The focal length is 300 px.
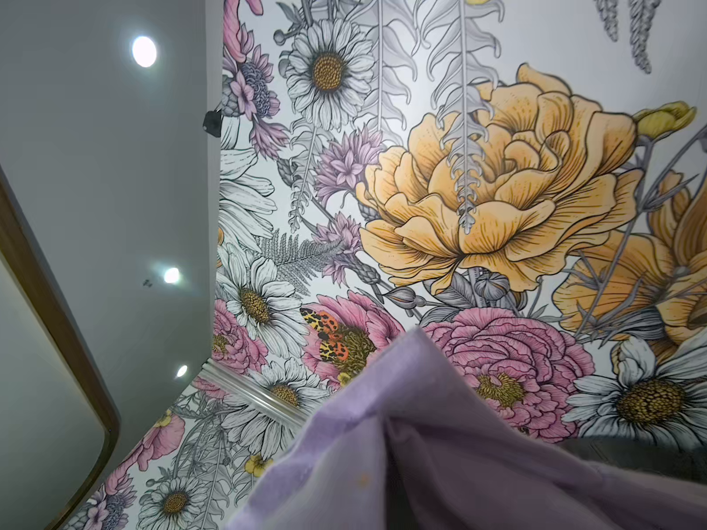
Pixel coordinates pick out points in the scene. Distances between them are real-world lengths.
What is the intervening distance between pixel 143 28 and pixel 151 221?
0.901 m

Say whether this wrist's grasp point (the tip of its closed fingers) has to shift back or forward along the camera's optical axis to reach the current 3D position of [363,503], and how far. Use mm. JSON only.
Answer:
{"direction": "back", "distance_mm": 30}

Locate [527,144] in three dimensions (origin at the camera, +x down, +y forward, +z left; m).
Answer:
(-0.131, 0.343, -0.204)

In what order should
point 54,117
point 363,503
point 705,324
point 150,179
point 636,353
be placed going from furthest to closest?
point 150,179 → point 54,117 → point 636,353 → point 705,324 → point 363,503

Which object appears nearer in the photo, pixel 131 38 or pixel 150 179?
pixel 131 38

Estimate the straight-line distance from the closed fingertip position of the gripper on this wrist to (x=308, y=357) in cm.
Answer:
66.7

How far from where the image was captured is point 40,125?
1212 mm

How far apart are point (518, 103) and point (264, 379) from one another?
836mm

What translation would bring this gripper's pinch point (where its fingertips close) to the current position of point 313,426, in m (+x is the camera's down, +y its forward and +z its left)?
(-0.004, 0.006, 0.017)

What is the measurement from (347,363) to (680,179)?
2.001 ft

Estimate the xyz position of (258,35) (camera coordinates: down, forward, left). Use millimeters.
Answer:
(-277, 407, 122)

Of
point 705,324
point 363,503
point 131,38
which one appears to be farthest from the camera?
point 131,38

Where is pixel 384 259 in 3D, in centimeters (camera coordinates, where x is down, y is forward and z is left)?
(-0.7, 50.4, -5.4)

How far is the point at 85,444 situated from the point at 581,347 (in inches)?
114.64

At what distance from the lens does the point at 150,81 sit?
1.508m

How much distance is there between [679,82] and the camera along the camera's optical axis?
10.71 inches

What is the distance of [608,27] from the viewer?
10.83 inches

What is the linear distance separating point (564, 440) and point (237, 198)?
0.766 m

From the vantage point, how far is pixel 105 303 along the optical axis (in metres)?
1.784

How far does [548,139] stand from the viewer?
0.333m

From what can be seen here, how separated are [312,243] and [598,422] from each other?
59.9 cm

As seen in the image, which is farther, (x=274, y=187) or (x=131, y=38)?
(x=131, y=38)

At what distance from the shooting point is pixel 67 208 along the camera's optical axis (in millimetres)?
1407

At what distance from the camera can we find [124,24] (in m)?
1.324

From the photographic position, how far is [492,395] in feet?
1.856

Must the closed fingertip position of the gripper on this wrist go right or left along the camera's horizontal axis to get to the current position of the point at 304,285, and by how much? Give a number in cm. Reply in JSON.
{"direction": "left", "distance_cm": 10.3}
